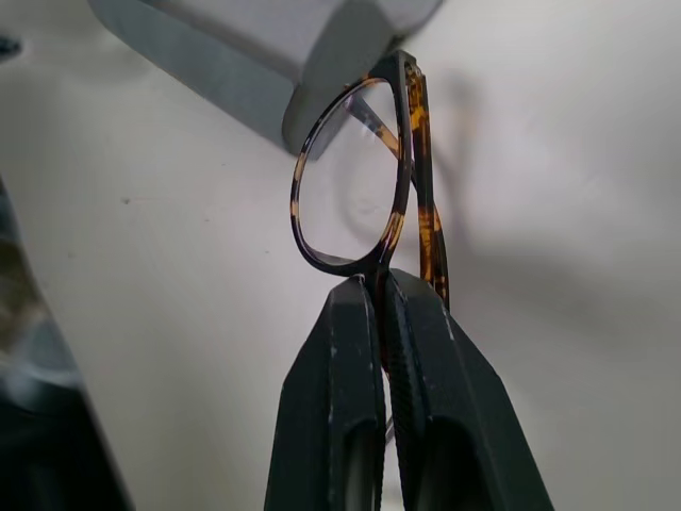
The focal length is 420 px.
Depth reading at point 432,326?
a) 0.039m
b) 0.072m
Answer: b
Could you check if point 434,392 is closer to the camera than 0.04m?
a) No
b) Yes
Answer: a
ok so point 263,161 and point 397,231, which one is further away from the camera in this shot
a) point 397,231
b) point 263,161
Answer: b
I want to know how far point 615,279 is from the camera.
a) 0.110m
b) 0.053m
Answer: a
Find the depth of point 512,417.
a) 0.061m
b) 0.139m
c) 0.092m
Answer: a
